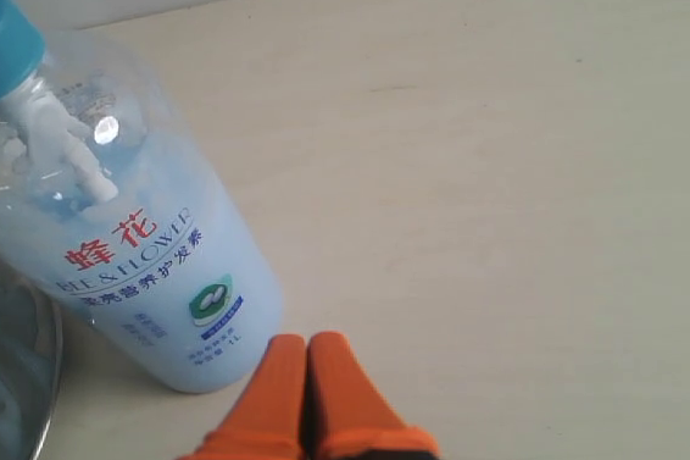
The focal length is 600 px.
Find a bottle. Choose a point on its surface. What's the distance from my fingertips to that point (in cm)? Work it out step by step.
Where the fingertips would meet: at (307, 381), depth ~ 12.0 cm
Bottle: at (107, 275), depth ~ 21.8 cm
Ahead = object depth - fingertip depth = 21.8 - 12.0 = 9.8 cm
Right of the fingertips ~ -7.1 cm
Down from the fingertips ~ -1.1 cm
Total distance = sqrt(ahead**2 + right**2 + down**2) = sqrt(9.8**2 + (-7.1)**2 + (-1.1)**2) = 12.2 cm
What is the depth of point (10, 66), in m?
0.181
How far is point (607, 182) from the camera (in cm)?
33.4
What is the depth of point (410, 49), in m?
0.432
